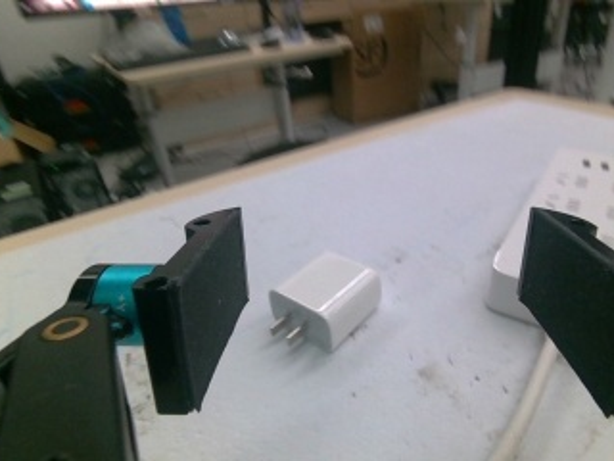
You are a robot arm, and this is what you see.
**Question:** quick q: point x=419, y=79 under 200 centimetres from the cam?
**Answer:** no

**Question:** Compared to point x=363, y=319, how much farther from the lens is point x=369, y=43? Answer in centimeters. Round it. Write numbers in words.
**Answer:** two hundred twenty-three centimetres

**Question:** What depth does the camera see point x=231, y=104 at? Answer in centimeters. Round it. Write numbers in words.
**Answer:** one hundred ninety centimetres

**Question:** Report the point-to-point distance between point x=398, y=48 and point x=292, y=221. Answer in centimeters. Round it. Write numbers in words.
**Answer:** two hundred fifty-six centimetres

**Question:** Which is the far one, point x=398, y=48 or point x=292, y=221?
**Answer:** point x=398, y=48

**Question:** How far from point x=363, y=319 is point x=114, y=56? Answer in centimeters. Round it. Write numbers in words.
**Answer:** one hundred forty-eight centimetres

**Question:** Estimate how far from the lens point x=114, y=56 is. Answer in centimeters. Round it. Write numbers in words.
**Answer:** one hundred forty-two centimetres

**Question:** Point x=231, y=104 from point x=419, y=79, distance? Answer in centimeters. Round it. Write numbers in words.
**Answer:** one hundred forty-five centimetres

